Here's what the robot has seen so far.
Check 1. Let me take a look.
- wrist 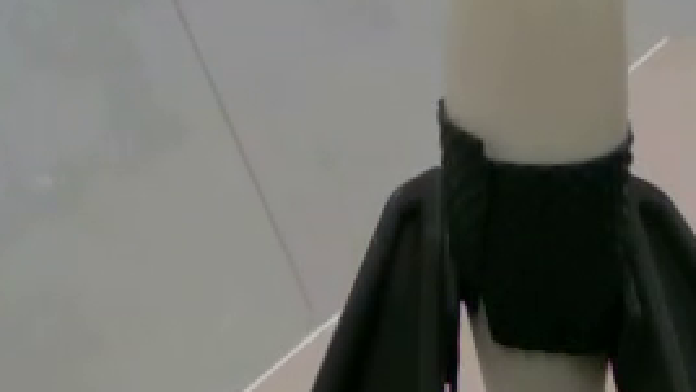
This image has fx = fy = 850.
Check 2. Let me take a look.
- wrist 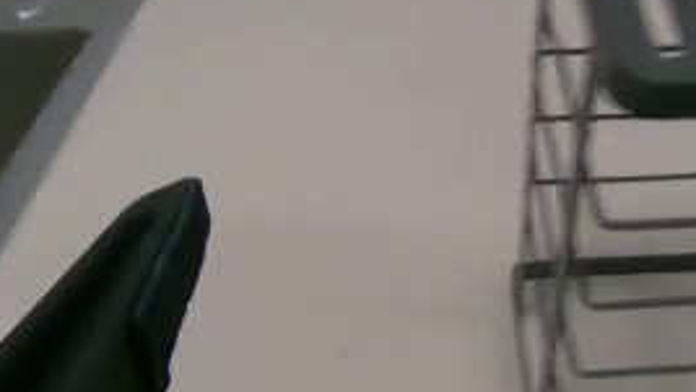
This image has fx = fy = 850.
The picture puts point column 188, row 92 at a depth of 566 mm.
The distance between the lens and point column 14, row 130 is 674 mm.
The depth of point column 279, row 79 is 573 mm.
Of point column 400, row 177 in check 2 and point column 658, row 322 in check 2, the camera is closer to point column 658, row 322 in check 2.
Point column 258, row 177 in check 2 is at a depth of 492 mm.
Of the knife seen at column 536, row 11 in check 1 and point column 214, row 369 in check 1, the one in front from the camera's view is the knife seen at column 536, row 11 in check 1.
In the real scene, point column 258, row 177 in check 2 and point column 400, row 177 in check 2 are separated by 80 mm, point to point.
